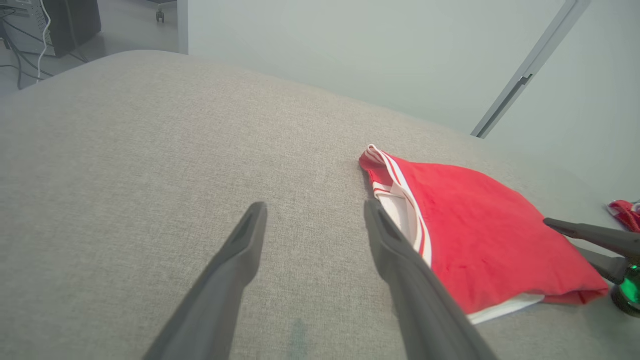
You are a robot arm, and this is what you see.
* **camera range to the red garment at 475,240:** 22.6 cm
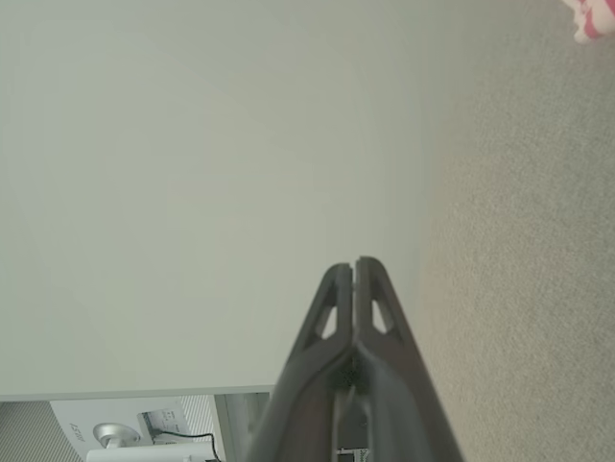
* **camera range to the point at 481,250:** 32.6 cm
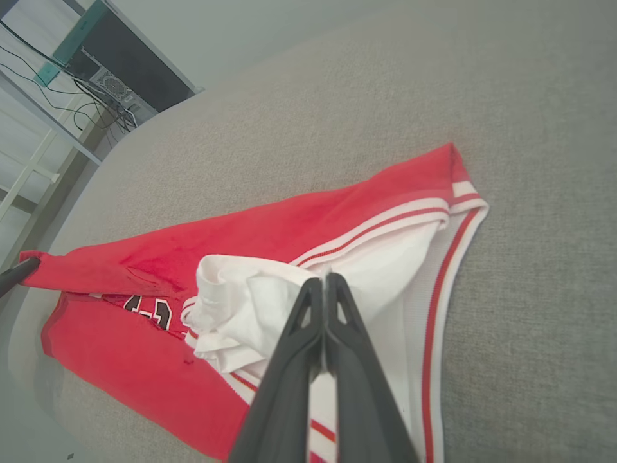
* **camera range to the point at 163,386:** 20.3 cm
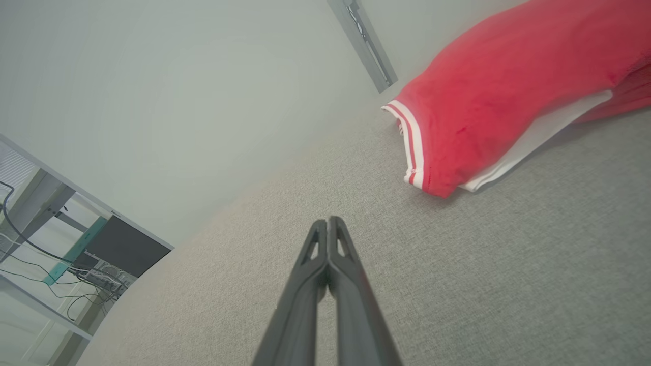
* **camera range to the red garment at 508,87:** 18.5 cm
